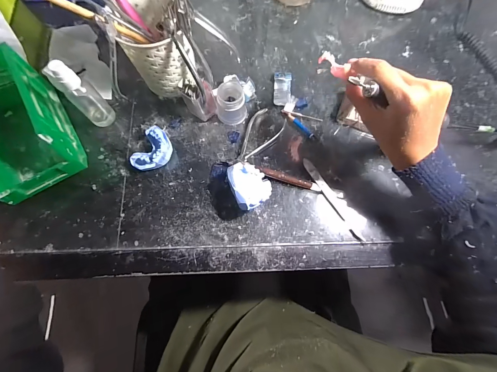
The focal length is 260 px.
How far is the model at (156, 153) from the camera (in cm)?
36.3
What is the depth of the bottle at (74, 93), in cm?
34.4
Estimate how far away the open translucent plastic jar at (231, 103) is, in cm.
37.6
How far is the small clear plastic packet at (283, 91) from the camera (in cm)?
40.9
